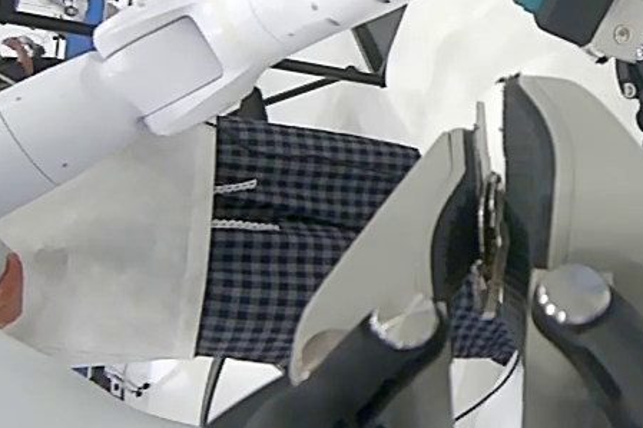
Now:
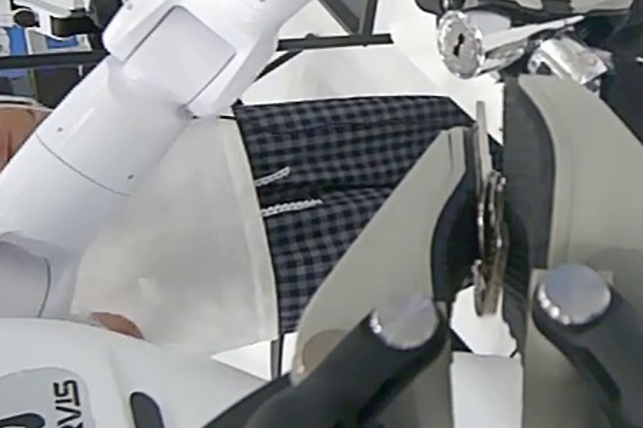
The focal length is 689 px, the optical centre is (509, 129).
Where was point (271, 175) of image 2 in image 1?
[234, 187]
